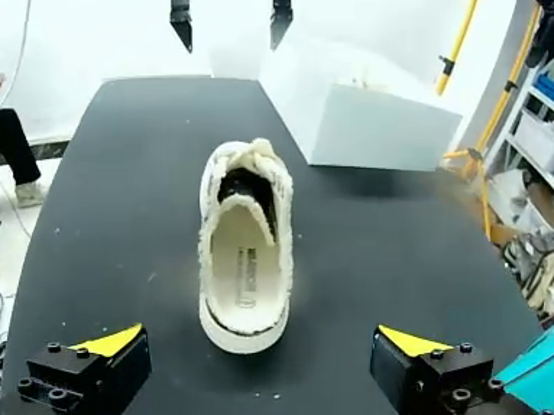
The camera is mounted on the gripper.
Operator: How wide must the gripper open to fit around the shoe seen at (248, 185)? A rough figure will do. Don't use digits.
Robot: Seven centimetres.
